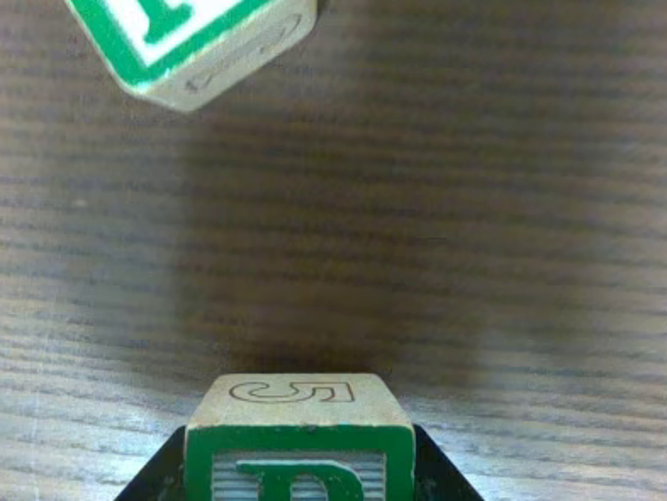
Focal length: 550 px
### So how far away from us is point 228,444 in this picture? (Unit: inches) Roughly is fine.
About 3 in

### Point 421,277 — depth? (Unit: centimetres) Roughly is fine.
About 11 cm

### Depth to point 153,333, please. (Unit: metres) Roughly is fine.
About 0.11 m

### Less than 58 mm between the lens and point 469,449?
No

